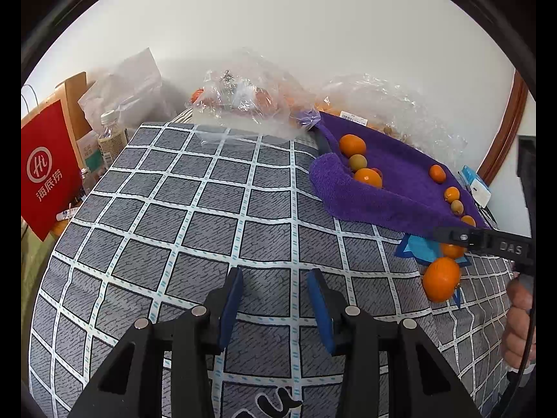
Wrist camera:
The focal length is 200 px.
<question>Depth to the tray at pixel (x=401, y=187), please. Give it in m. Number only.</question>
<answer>0.238</answer>
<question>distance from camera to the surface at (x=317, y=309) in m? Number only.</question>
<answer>0.091</answer>
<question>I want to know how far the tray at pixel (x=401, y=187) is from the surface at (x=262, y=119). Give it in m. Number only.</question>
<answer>0.218</answer>
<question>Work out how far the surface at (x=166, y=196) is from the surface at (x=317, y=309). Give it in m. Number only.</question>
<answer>0.146</answer>
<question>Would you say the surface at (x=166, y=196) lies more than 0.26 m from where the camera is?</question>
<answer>no</answer>
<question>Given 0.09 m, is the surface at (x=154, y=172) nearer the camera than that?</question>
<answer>no</answer>
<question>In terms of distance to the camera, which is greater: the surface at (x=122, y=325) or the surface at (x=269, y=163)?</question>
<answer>surface at (x=269, y=163)</answer>
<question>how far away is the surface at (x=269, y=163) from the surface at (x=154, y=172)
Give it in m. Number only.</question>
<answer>0.123</answer>
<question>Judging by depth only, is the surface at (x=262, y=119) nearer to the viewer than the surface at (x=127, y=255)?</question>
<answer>no</answer>
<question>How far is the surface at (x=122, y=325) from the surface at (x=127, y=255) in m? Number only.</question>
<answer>0.050</answer>
